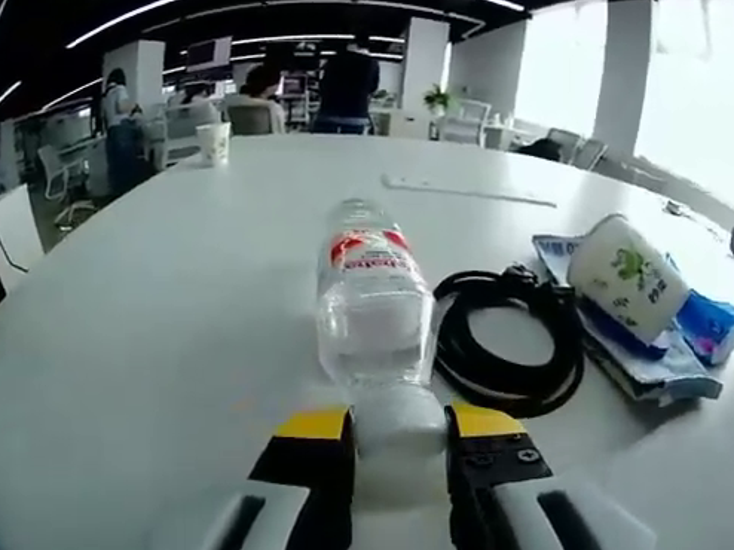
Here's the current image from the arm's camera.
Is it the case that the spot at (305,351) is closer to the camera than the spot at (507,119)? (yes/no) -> Yes
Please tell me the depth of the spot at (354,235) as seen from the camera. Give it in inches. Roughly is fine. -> Approximately 7 inches
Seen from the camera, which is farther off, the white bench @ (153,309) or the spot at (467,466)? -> The white bench @ (153,309)
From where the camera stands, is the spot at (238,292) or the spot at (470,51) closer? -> The spot at (238,292)
